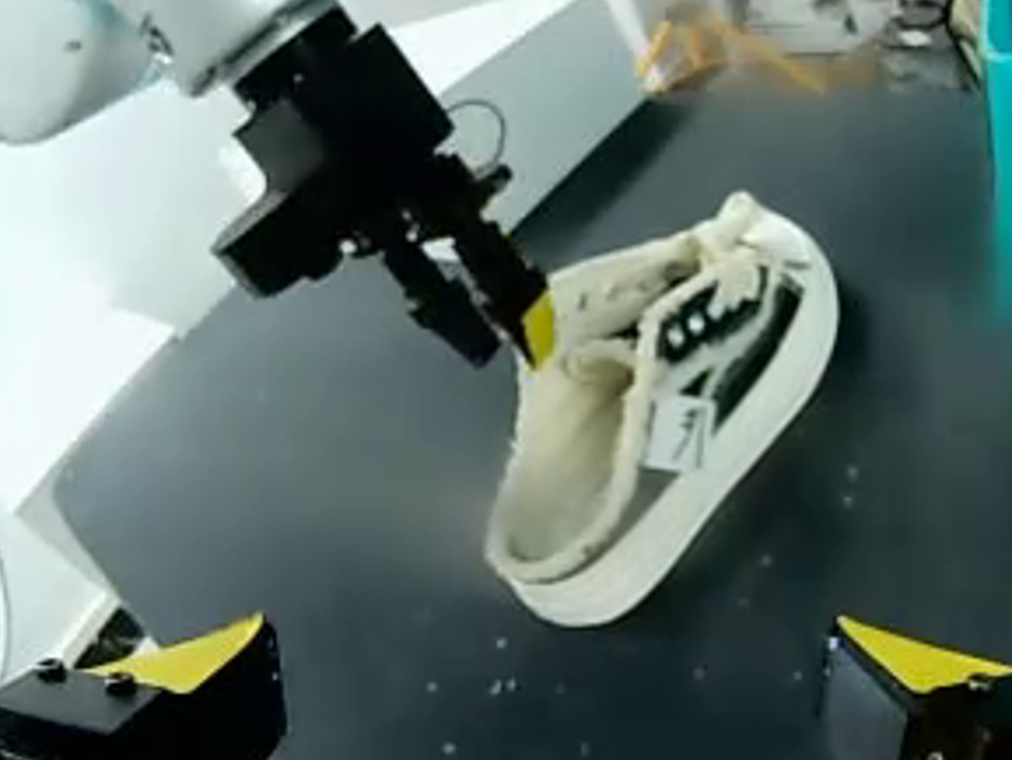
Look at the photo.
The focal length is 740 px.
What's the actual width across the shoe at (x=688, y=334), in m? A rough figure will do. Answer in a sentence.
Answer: The span of the shoe at (x=688, y=334) from edge to edge is 0.11 metres.
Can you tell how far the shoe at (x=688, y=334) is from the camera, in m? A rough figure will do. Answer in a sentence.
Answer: The depth of the shoe at (x=688, y=334) is 0.33 metres.
